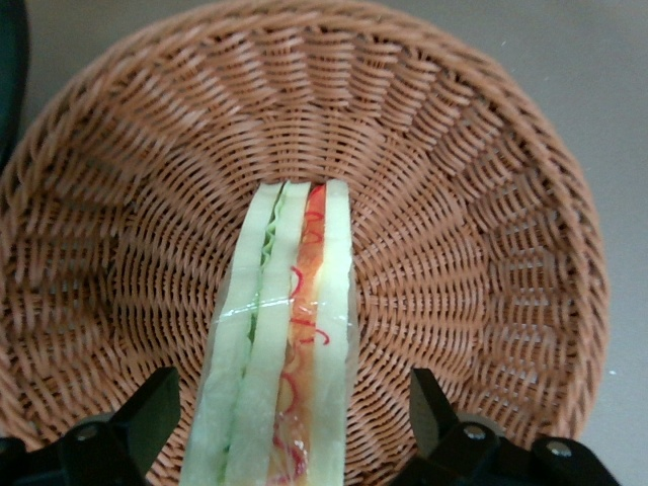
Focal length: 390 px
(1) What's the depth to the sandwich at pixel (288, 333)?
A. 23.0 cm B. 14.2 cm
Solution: B. 14.2 cm
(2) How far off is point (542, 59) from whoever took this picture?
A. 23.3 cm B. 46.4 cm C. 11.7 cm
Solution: A. 23.3 cm
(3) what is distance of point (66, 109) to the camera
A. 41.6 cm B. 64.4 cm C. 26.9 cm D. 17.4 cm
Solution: D. 17.4 cm
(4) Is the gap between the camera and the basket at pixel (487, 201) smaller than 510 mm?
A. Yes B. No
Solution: A. Yes
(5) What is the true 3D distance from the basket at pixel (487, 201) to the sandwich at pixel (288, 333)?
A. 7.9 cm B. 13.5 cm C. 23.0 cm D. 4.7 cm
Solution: B. 13.5 cm
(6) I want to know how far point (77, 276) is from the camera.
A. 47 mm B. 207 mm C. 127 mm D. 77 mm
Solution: B. 207 mm
